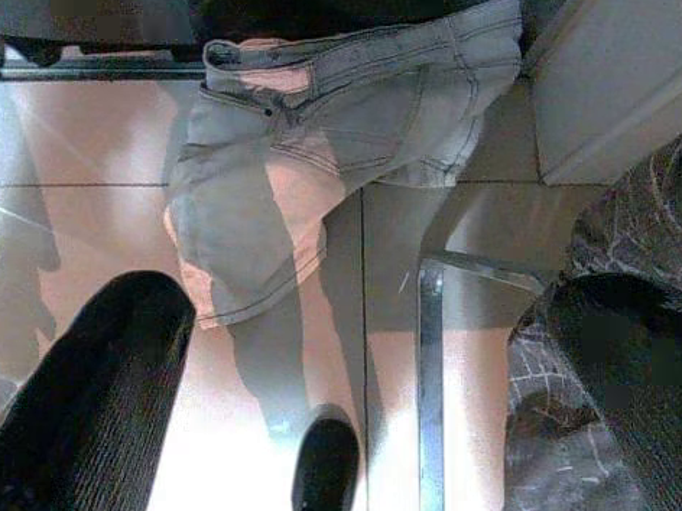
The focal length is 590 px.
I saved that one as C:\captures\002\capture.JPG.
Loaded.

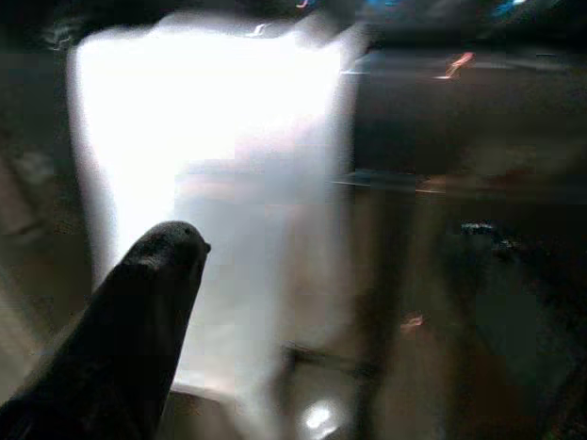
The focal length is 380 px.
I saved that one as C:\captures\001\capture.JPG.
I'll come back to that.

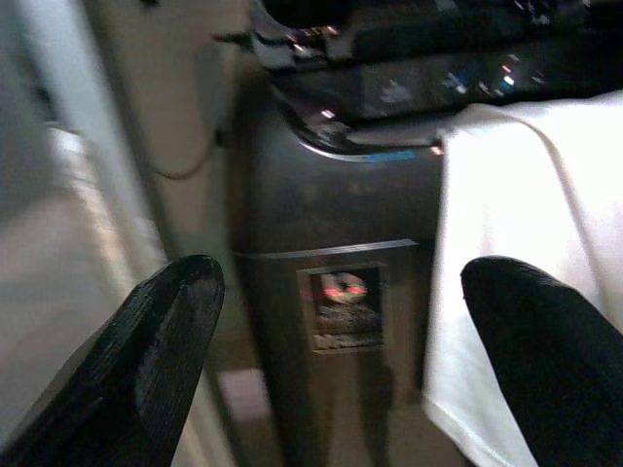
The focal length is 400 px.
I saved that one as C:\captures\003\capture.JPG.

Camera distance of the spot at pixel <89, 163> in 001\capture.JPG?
19.6 cm
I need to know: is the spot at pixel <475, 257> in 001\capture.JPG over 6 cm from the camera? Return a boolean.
true
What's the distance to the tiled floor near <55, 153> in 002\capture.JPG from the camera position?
65.9 cm
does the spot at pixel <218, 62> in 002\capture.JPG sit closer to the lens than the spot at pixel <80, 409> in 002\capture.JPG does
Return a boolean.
false
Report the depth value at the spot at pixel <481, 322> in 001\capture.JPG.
8.7 cm
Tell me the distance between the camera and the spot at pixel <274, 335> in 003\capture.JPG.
23.9 cm
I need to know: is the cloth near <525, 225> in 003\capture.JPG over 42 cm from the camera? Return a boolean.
false
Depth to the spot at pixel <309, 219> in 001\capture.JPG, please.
16.7 cm
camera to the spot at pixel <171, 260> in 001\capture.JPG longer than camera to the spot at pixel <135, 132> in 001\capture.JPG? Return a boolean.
false
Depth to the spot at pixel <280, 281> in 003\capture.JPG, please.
22.5 cm
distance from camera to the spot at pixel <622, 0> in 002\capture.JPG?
47.9 cm
